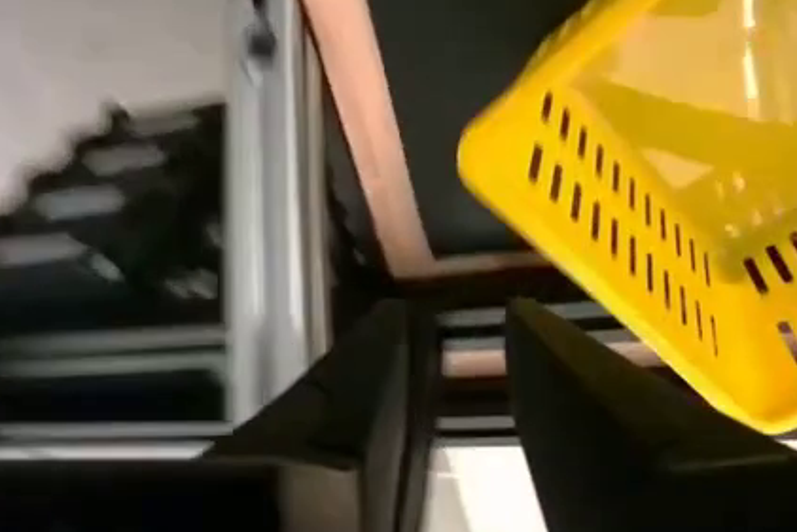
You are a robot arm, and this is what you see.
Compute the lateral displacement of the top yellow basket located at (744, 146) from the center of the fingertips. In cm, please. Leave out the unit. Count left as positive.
-8.6
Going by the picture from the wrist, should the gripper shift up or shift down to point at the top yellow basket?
up
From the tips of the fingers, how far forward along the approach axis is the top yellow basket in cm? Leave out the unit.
8.1
